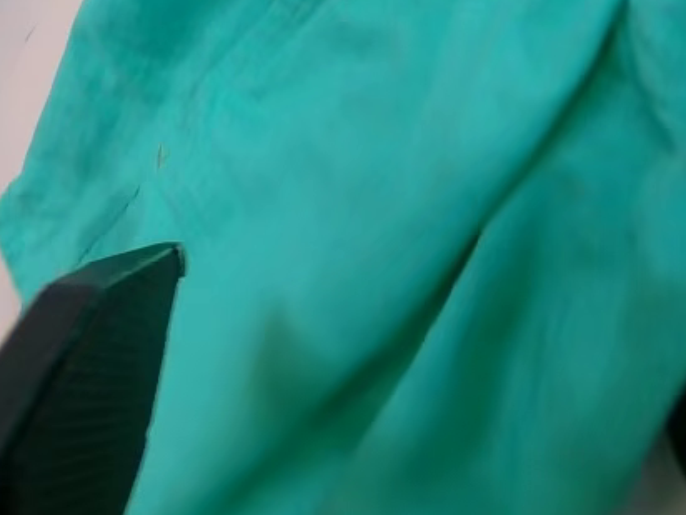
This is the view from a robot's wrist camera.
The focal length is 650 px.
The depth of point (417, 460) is 3.7 in.
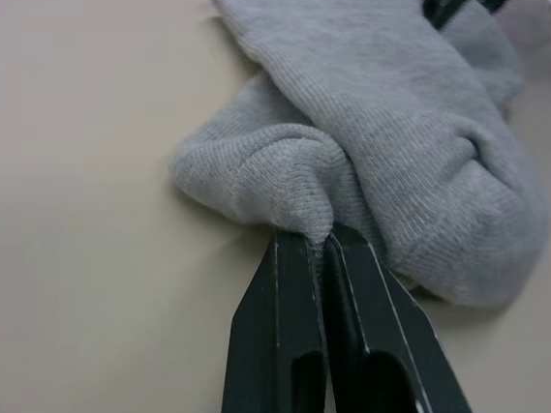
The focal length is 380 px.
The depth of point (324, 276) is 3.0 in.
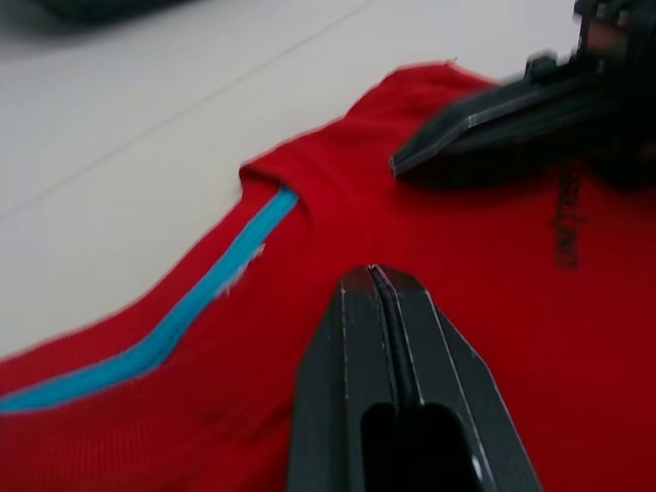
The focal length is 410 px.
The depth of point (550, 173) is 5.0 in.
